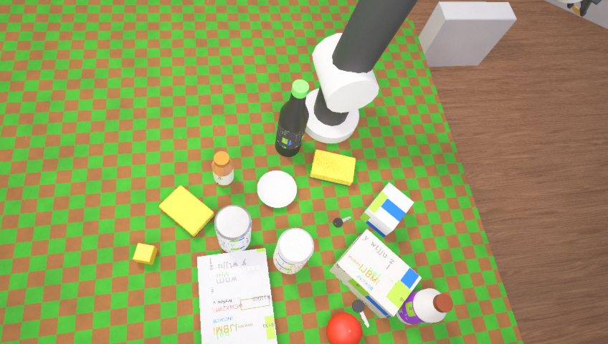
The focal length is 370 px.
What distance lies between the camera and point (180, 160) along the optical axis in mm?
833

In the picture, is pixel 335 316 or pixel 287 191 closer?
pixel 335 316

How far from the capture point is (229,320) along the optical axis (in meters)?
0.692

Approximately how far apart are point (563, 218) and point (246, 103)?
69.93 inches

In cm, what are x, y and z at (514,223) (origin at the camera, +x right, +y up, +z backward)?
(102.3, -25.3, -182.2)

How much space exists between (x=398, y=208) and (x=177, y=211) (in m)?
0.457

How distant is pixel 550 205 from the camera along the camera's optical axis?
1895mm

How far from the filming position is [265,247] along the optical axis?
30.79 inches

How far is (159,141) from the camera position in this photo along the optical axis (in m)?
0.844

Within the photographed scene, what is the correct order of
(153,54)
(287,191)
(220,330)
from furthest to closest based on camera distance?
(153,54) > (287,191) > (220,330)

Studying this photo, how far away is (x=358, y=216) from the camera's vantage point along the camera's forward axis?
84.0 cm

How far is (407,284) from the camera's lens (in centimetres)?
71.5

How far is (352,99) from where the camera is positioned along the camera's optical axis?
2.500ft

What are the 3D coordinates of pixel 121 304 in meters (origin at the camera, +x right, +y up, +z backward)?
(-0.341, -0.247, -0.701)

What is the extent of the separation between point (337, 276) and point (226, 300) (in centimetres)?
22.5

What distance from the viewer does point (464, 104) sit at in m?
2.080

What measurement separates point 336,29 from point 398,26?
47.1 centimetres

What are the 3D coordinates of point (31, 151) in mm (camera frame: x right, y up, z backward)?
(-577, 43, -793)

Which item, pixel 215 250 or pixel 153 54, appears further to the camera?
pixel 153 54

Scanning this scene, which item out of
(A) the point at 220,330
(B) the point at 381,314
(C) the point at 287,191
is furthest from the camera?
(C) the point at 287,191

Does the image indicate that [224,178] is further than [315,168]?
No

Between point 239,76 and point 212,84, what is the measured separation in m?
0.070

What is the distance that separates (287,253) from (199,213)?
219mm
